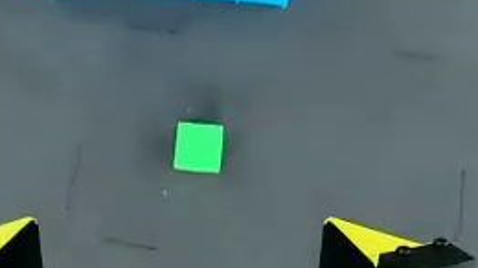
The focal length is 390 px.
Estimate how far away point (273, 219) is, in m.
0.251
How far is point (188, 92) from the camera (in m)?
0.279
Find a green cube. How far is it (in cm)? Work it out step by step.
Position in the image: (197, 145)
Opposite edges: (173, 145), (224, 149)
Span in the image = √((224 - 173)² + (149 - 145)²) = 51 px
Real span ≈ 3.2 cm
Distance from the camera = focal length × real span / span in the image = 390 × 3.2 / 51 = 24.5 cm
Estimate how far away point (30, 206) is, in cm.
26.4
